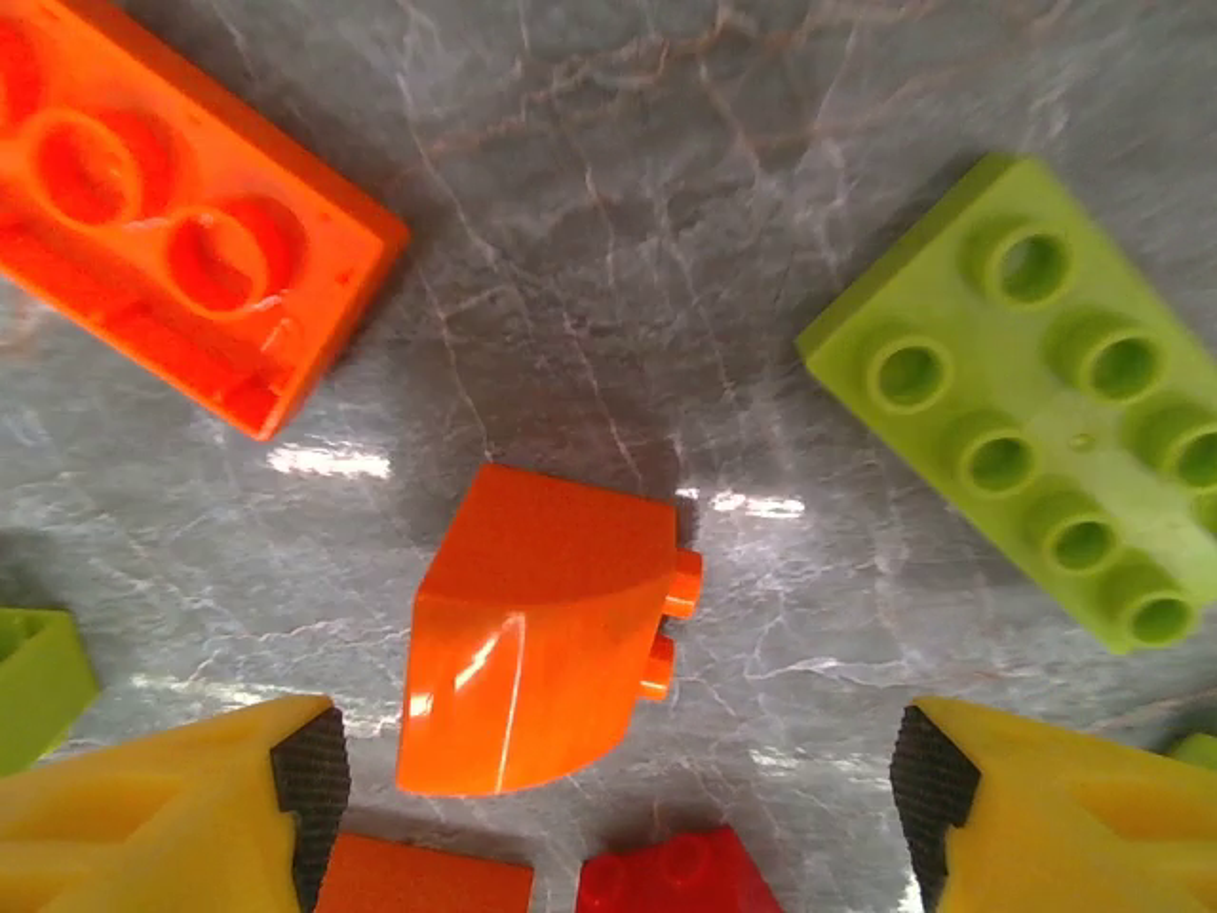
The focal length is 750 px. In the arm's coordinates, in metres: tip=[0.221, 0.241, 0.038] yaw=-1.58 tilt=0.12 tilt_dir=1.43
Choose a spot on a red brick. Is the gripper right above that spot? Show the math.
Red brick: pixel (676, 885)
Spot straight below the gripper: (621, 715)
Offset right in the image ≈ 0.008 m
Offset up in the image ≈ -0.049 m
Image right, in the arm's axes = (cos(yaw), sin(yaw)) = (cos(-1.58), sin(-1.58)) = (-0.009, -1.000)
Image up, in the arm's axes = (-sin(yaw), cos(yaw)) = (1.000, -0.009)
Move = offset right * image right + offset up * image up = 0.008 * (-0.009, -1.000) + (-0.049) * (1.000, -0.009) = (-0.049, -0.008) m
Target = tip + move = (0.221, 0.241) + (-0.049, -0.008) = (0.172, 0.233) m
Distance to move = sqrt((-0.049)^2 + (-0.008)^2) = 0.050 m
Lined up (within 0.02 m)? 0.050 >= 0.02, so no
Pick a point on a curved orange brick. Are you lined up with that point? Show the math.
Curved orange brick: pixel (542, 638)
Spot straight below the gripper: (621, 715)
Offset right in the image ≈ -0.008 m
Offset up in the image ≈ 0.017 m
Image right, in the arm's axes = (cos(yaw), sin(yaw)) = (cos(-1.58), sin(-1.58)) = (-0.009, -1.000)
Image up, in the arm's axes = (-sin(yaw), cos(yaw)) = (1.000, -0.009)
Move = offset right * image right + offset up * image up = -0.008 * (-0.009, -1.000) + 0.017 * (1.000, -0.009) = (0.017, 0.008) m
Target = tip + move = (0.221, 0.241) + (0.017, 0.008) = (0.238, 0.249) m
Distance to move = sqrt(0.017^2 + 0.008^2) = 0.019 m
Lined up (within 0.02 m)? 0.019 < 0.02, so yes
